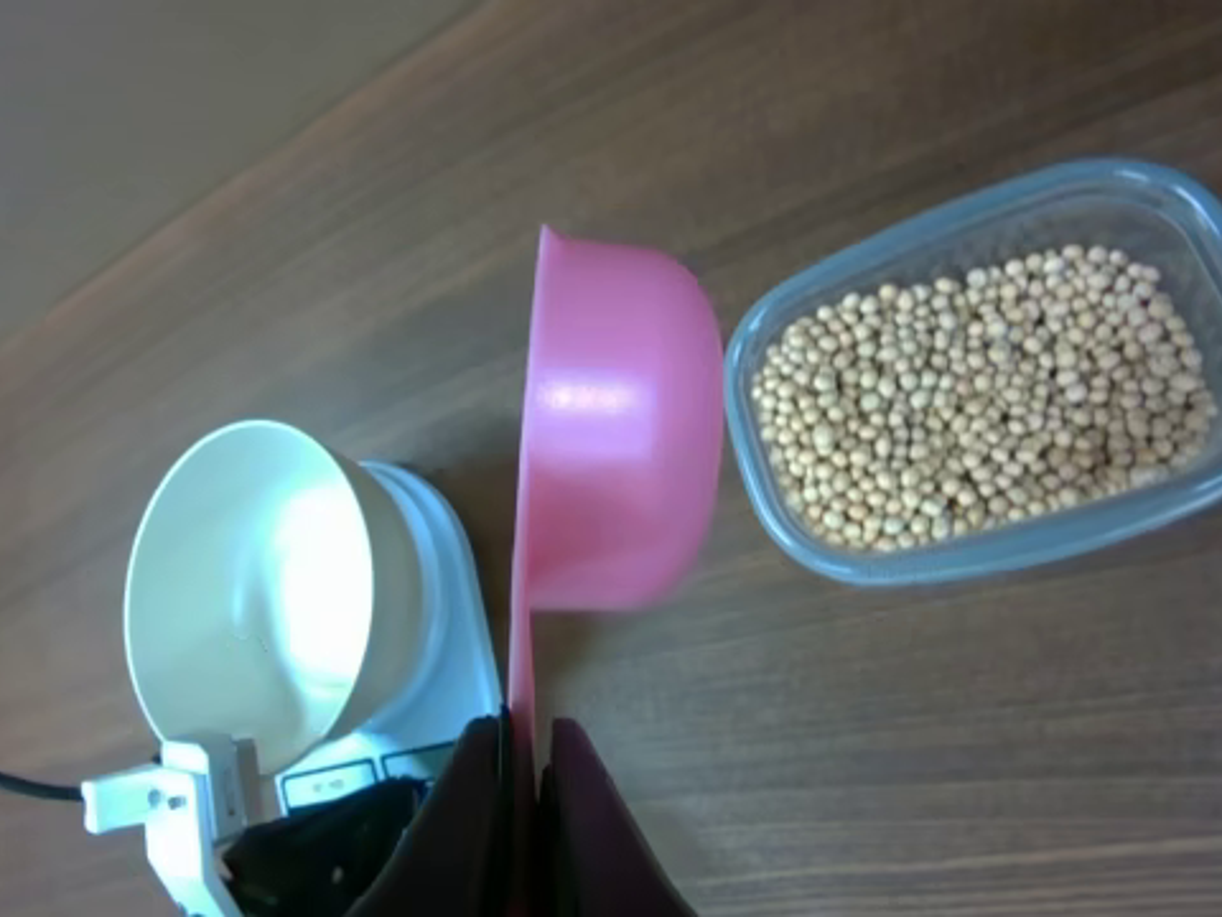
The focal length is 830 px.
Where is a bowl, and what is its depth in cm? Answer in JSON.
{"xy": [1098, 202], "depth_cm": 26.5}
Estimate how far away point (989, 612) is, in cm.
31.8
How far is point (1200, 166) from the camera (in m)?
0.31
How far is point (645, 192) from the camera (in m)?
0.43
